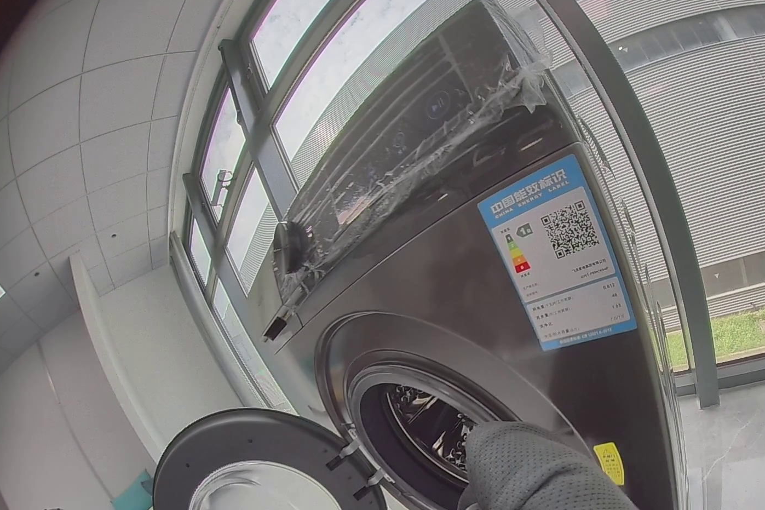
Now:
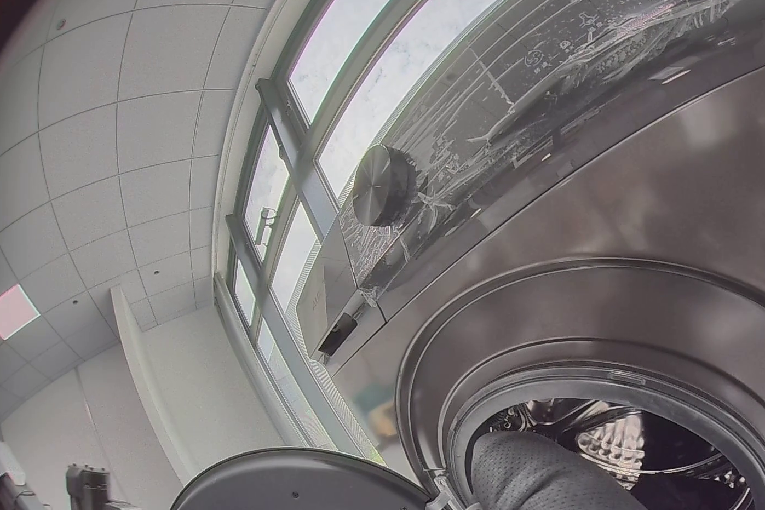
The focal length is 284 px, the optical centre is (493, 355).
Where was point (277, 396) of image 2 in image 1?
[233, 356]
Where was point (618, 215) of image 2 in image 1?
[401, 292]
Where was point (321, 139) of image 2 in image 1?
[278, 106]
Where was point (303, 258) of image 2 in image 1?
[256, 219]
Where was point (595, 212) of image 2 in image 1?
[391, 288]
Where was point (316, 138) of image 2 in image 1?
[274, 103]
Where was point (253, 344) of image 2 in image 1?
[208, 303]
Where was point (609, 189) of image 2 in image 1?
[395, 277]
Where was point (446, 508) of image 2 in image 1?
[357, 451]
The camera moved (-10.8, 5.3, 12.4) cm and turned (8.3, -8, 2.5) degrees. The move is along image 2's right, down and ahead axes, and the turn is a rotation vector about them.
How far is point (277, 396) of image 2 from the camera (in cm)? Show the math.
Match in image 1: (233, 356)
Lens distortion: too large to triangulate
Depth by eye ≈ 298.5 cm
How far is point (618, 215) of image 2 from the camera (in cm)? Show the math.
Match in image 1: (401, 292)
Lens distortion: too large to triangulate
Depth by eye ≈ 12.5 cm
